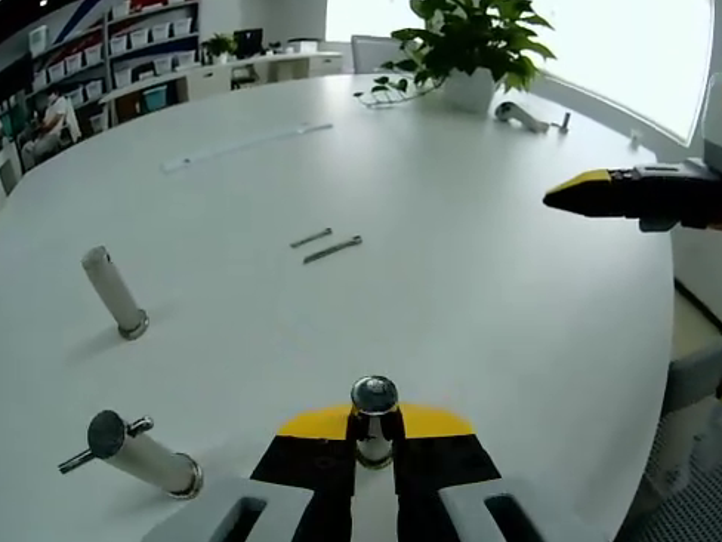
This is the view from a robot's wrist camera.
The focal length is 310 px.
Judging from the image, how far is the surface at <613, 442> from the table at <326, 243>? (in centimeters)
A straight line from the surface at <613, 442> to the table at <326, 243> would be 26.2 centimeters long.
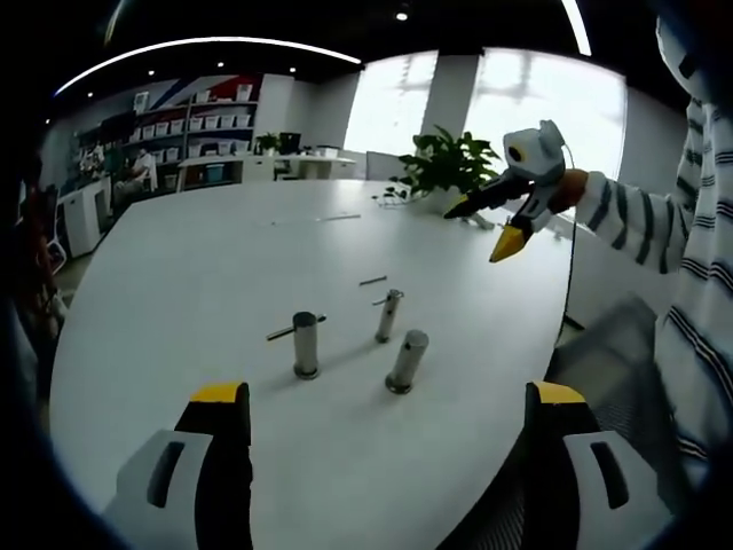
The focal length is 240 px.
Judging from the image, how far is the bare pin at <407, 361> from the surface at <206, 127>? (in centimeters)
A straight line from the bare pin at <407, 361> to the surface at <206, 127> would be 519.7 centimeters long.
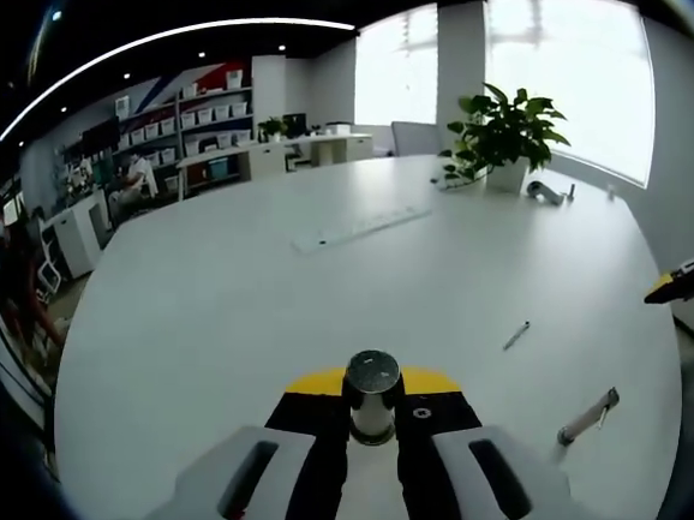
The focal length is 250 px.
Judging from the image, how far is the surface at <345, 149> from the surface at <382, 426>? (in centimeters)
A straight line from the surface at <345, 149> to the surface at <382, 426> would be 319.4 centimeters long.
